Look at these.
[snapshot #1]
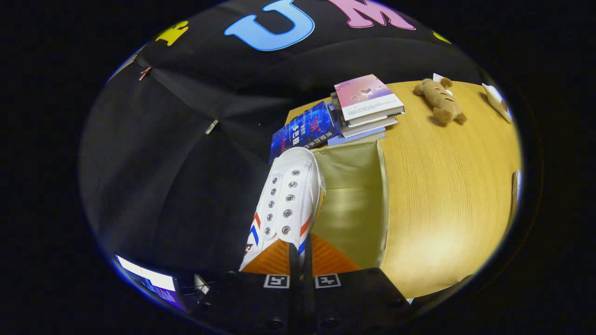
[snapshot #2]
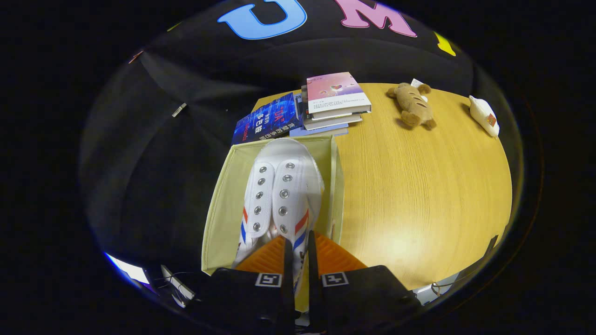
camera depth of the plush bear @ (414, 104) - 30.8 cm
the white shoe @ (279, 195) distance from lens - 14.6 cm
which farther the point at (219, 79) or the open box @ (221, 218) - the point at (219, 79)
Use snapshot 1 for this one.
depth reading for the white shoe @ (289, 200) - 13.9 cm
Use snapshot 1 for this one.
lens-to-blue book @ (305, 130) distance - 48.0 cm
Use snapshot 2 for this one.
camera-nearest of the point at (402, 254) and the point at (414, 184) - the point at (402, 254)
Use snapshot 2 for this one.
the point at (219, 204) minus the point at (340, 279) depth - 16.6 cm
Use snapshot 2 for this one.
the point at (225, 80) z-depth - 58.5 cm
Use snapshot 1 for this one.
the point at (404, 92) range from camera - 40.3 cm
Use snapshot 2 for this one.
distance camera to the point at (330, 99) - 36.5 cm
